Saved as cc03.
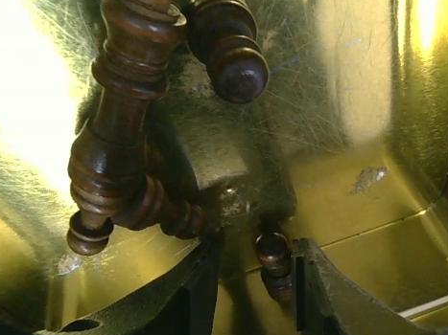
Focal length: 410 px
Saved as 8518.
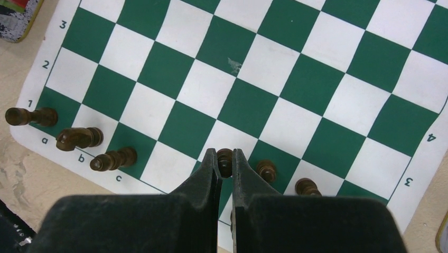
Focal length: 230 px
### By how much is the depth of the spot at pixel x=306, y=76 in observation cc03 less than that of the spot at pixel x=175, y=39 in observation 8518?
7.4 cm

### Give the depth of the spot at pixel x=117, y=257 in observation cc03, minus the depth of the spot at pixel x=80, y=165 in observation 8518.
-5.1 cm

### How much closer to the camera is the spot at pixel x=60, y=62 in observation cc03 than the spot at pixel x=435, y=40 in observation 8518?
7.0 cm

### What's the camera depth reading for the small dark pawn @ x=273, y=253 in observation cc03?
~14.0 cm

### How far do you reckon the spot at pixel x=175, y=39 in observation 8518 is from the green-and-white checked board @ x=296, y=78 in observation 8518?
~10.2 cm

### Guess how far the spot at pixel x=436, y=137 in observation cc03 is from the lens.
~13.2 cm

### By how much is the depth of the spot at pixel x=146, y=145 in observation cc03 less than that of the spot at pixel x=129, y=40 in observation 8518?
8.3 cm

